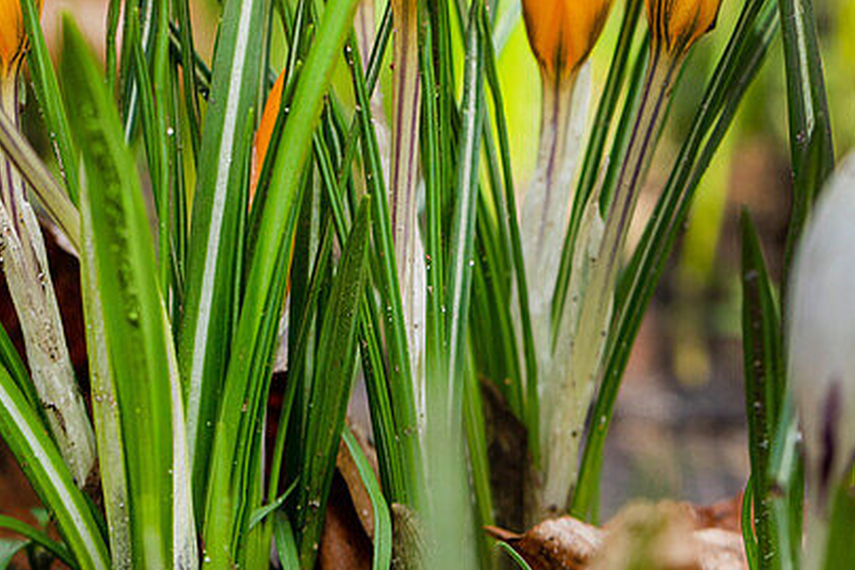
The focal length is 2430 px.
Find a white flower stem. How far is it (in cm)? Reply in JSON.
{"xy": [593, 306], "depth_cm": 23.9}
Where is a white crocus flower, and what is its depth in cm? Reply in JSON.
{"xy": [845, 350], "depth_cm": 19.1}
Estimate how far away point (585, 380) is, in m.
0.243
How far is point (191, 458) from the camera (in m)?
0.223
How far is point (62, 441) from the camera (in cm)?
23.2
